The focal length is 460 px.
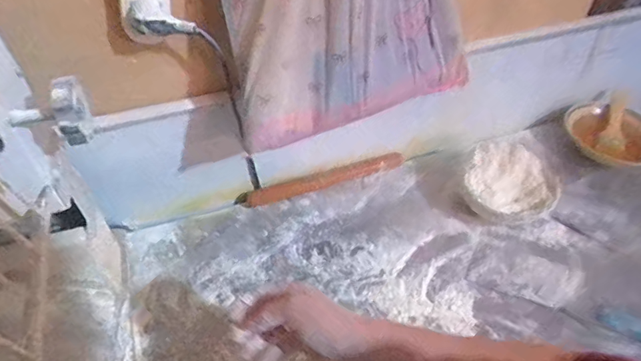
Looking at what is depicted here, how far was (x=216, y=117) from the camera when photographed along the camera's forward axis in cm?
65.3

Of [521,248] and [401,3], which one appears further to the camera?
[521,248]

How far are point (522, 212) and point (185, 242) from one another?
52.0cm

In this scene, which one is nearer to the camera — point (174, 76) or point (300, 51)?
point (300, 51)

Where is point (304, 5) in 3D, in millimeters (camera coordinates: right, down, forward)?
(-17, -185, 491)

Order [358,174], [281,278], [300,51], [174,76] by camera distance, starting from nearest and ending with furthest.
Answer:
[300,51] < [174,76] < [281,278] < [358,174]

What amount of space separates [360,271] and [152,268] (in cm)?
31.0

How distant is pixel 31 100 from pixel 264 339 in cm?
32.6

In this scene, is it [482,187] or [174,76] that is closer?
[174,76]

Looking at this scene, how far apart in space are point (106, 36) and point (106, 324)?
351 mm

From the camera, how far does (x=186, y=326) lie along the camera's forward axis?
0.640 metres

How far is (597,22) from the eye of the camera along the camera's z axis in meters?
0.802

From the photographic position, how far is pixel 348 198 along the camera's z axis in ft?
2.595

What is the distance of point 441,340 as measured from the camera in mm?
422

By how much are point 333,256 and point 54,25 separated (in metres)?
0.478

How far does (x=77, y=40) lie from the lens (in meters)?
0.547

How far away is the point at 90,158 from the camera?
640 millimetres

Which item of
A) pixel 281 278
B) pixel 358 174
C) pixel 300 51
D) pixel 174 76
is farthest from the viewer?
pixel 358 174

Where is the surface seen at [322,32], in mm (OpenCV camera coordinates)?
(2, -163, 512)

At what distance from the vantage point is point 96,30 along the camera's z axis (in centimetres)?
54.7

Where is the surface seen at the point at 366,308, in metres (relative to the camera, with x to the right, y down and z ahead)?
(0.066, 0.184, 0.667)

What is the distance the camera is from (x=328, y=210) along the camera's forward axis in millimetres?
774

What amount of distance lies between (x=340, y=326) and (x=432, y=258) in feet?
1.118
